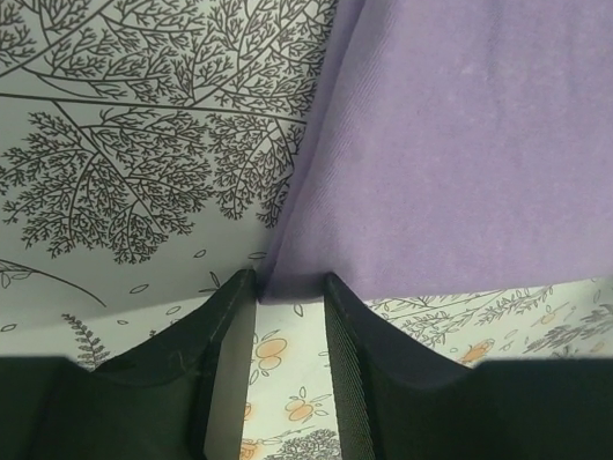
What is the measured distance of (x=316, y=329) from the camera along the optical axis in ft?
0.599

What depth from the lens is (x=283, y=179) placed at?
5.17 inches

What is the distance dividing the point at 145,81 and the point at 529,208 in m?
0.137

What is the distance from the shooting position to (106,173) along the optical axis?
0.109 m

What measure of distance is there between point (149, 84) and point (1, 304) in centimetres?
7.5

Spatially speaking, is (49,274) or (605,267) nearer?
(49,274)

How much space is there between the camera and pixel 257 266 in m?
0.149

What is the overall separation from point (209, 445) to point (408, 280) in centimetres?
11.3

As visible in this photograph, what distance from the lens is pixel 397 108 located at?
0.123m

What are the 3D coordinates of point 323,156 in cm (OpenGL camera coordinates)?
(0.5, 2.0, -12.7)

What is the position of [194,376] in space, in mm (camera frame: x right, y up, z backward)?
(-17, -22, -67)

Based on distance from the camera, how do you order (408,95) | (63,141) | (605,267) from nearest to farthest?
(63,141), (408,95), (605,267)

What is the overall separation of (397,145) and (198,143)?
5.6cm

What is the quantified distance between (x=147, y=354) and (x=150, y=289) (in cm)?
6.2

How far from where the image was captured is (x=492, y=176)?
151mm

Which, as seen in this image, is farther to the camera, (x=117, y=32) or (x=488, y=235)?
(x=488, y=235)

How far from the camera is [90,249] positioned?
12.1 cm

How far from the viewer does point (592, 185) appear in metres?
0.172

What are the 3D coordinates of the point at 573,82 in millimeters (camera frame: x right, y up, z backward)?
(82, 45, -140)

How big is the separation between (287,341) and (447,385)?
0.144 m

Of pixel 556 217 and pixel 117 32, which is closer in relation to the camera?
pixel 117 32

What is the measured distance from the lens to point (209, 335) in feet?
0.294

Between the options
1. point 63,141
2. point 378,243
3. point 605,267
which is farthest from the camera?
point 605,267
